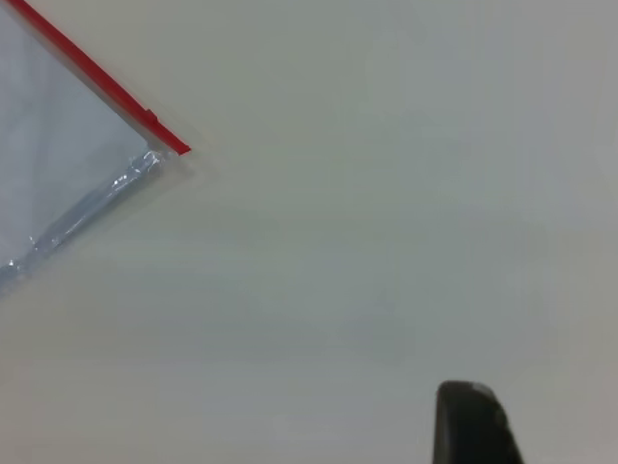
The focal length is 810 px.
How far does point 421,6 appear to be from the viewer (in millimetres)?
660

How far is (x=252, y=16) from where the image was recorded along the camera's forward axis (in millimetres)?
656

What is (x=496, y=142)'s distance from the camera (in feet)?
1.94

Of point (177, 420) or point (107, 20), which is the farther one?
point (107, 20)

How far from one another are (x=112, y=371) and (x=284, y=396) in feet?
0.35

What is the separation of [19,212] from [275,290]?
189mm

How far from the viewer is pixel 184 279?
1.759 feet

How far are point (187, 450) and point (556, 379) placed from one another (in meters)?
0.23

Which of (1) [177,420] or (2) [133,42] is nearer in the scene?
(1) [177,420]

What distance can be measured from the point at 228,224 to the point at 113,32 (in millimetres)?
207

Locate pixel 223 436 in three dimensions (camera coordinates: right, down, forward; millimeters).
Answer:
(-51, 121, 483)

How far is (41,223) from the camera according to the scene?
1.827ft

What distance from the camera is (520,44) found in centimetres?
63.8

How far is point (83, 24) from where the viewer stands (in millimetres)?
653

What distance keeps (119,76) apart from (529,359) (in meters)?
0.36

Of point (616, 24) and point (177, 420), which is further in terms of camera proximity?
point (616, 24)

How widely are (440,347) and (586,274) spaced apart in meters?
0.11

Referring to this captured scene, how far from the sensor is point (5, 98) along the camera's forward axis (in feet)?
2.01

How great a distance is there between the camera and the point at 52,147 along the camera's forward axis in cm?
58.9

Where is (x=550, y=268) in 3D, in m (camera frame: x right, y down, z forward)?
(0.157, 0.024, 0.538)

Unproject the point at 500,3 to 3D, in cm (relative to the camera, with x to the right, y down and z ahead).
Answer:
(15.4, -18.5, 66.1)
